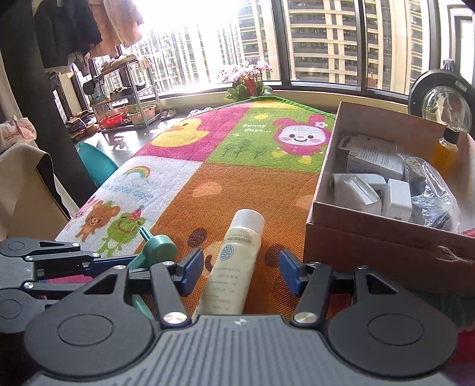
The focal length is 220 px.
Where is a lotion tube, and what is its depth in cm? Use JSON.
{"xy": [234, 261], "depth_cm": 13.3}
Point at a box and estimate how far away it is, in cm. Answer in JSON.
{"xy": [383, 240], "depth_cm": 11.1}
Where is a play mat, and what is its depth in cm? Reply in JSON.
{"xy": [225, 184], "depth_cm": 26.1}
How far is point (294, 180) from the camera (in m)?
0.248
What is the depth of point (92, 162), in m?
1.218
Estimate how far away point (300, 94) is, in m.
1.687
